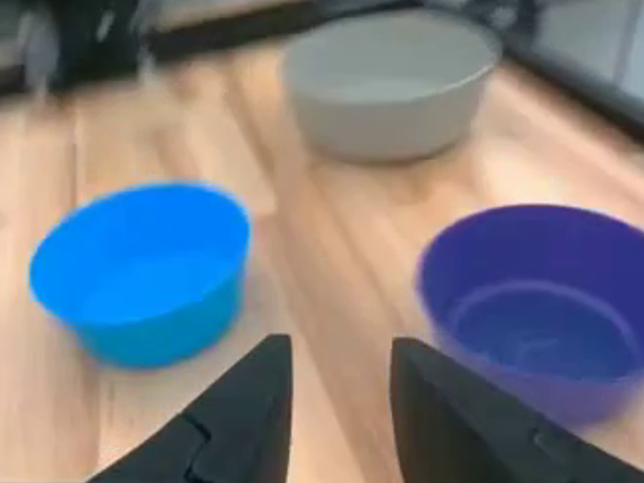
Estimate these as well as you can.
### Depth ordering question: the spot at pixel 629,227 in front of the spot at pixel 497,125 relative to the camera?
Yes

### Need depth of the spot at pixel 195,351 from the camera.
About 33.6 centimetres

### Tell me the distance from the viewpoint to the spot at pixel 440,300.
About 32.6 centimetres

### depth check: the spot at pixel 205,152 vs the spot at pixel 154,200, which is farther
The spot at pixel 205,152

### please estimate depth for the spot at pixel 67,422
About 30.9 centimetres

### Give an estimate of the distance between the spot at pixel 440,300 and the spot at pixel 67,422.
About 19.6 centimetres

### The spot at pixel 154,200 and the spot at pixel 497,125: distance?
About 27.4 centimetres

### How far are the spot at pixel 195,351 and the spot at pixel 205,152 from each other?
About 21.7 centimetres

